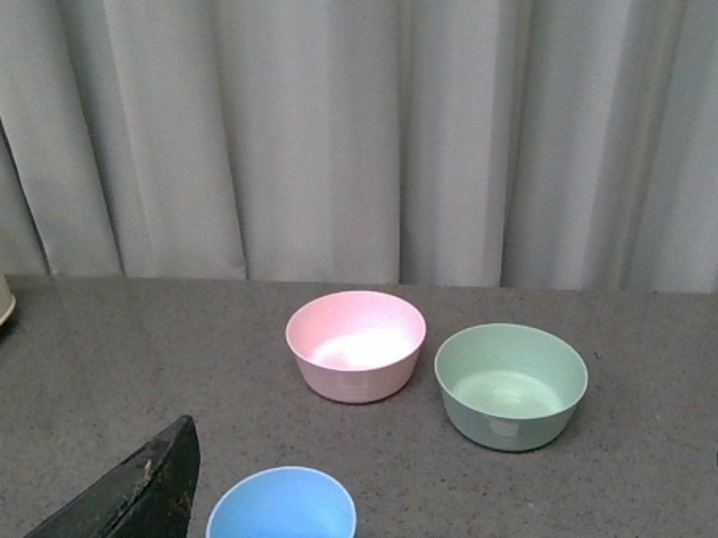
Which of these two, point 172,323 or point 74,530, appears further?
point 172,323

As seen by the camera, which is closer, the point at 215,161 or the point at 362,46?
the point at 362,46

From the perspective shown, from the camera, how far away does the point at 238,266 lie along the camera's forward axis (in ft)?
2.370

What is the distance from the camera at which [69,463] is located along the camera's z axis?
481 millimetres

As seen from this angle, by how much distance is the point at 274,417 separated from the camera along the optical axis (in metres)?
0.515

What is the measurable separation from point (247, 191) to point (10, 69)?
238 millimetres

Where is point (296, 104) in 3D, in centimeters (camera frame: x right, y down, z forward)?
(-5.9, -15.7, 61.6)

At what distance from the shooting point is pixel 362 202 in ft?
2.152

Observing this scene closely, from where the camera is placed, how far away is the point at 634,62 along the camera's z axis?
22.96 inches

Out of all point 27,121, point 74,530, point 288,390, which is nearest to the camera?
point 74,530

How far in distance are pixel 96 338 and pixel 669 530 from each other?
524 millimetres

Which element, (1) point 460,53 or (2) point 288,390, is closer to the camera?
(2) point 288,390

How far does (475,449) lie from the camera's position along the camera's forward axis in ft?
1.555

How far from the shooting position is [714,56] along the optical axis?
1.923 feet

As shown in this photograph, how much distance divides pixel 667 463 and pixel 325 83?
1.420 feet

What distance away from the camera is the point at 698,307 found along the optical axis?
0.642m

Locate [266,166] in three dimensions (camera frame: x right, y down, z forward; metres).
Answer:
(-0.094, -0.105, 0.663)

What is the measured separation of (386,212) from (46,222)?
0.363 metres

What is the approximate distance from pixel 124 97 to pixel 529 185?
0.410 meters

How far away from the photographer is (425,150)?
0.654 m

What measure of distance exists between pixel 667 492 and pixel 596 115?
0.356 meters

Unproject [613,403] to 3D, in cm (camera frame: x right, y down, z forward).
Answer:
(21.3, 11.2, 51.4)

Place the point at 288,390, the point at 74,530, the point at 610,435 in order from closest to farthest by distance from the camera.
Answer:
the point at 74,530
the point at 610,435
the point at 288,390
